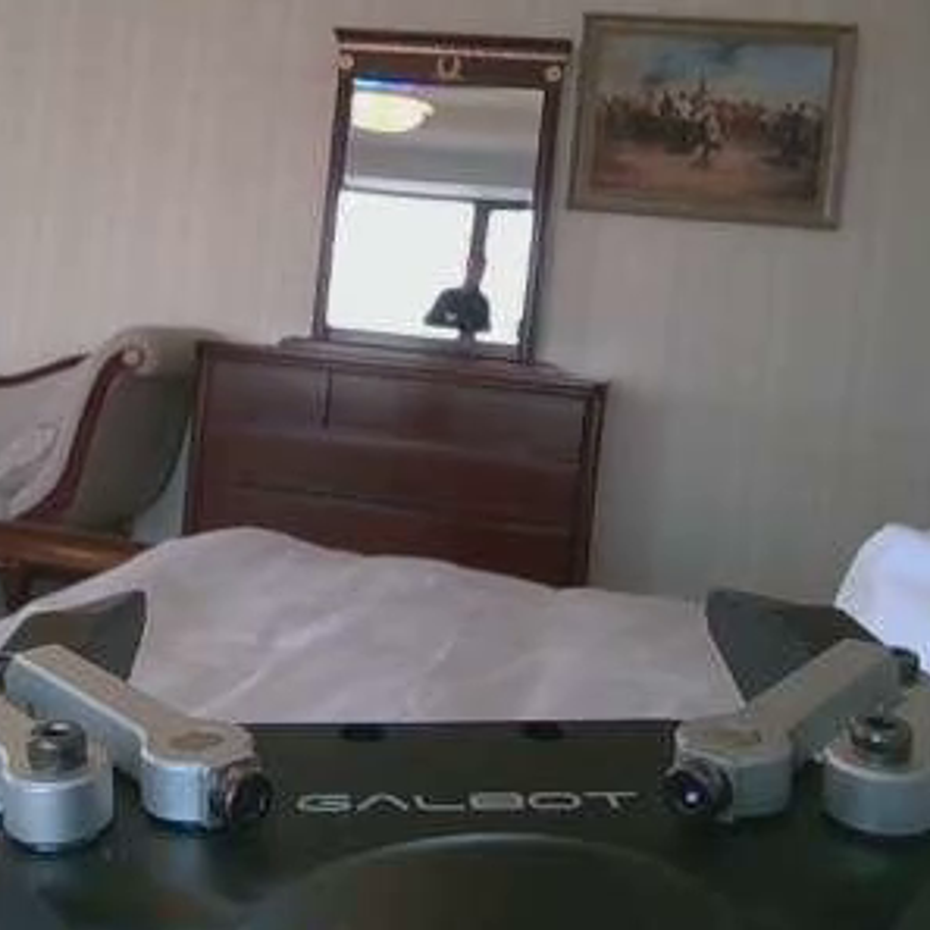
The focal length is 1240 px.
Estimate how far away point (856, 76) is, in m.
3.589
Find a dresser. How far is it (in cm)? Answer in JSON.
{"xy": [361, 449], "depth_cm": 339.2}
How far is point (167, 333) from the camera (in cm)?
338.2
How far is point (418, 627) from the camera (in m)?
1.441
